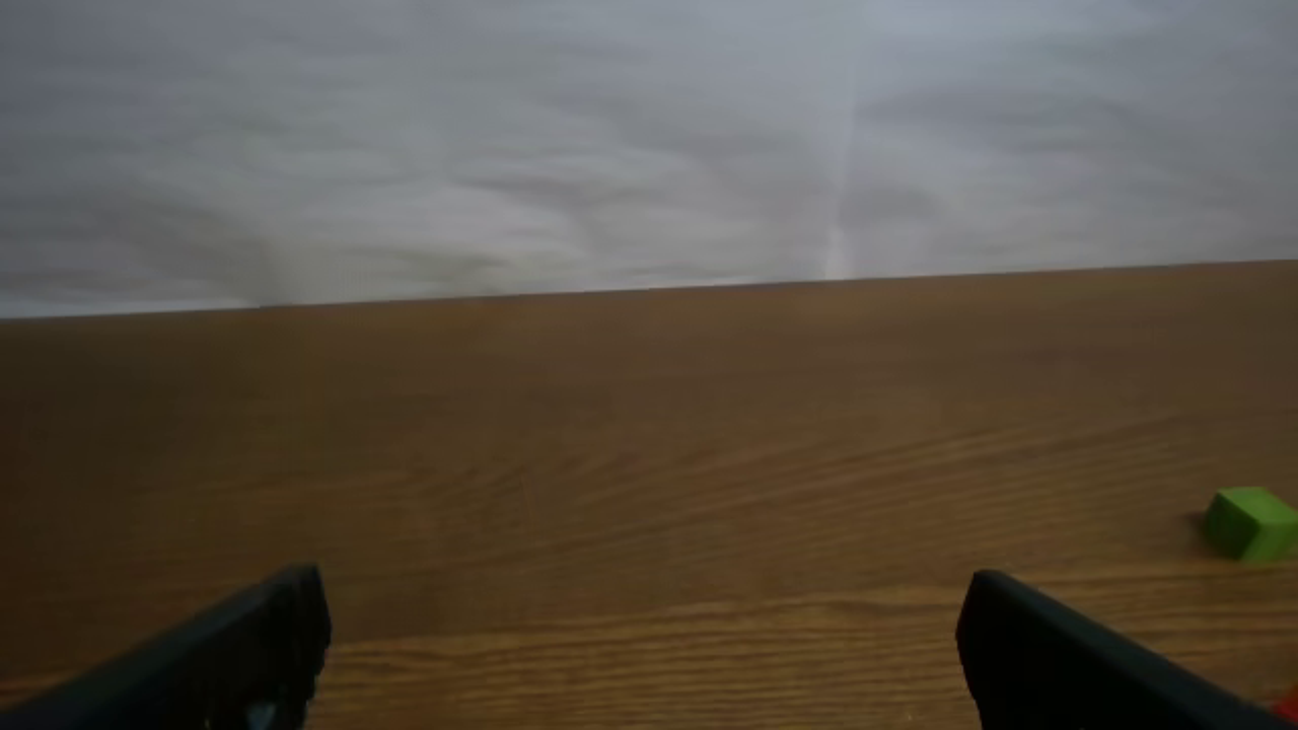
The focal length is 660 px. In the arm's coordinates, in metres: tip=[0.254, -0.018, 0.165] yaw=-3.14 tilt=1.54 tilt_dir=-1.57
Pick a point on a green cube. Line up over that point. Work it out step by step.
Green cube: at (1254, 522)
Going straight down, the gripper lands: below the image
Gap right in the image ≈ 0.298 m
Gap up in the image ≈ 0.201 m
Image right, in the arm's axes = (cos(yaw), sin(yaw)) = (cos(-3.14), sin(-3.14)) = (-1.000, -0.002)
Image up, in the arm's axes = (-sin(yaw), cos(yaw)) = (0.002, -1.000)
Move = gap right × image right + gap up × image up = 0.298 × (-1.000, -0.002) + 0.201 × (0.002, -1.000) = (-0.298, -0.202) m
Goal = tip + move = (0.254, -0.018) + (-0.298, -0.202) = (-0.044, -0.220) m
Distance to move = √((-0.298)² + (-0.202)²) = 0.360 m
Lined up before the move (within 0.02 m)? 0.360 ≥ 0.02, so no
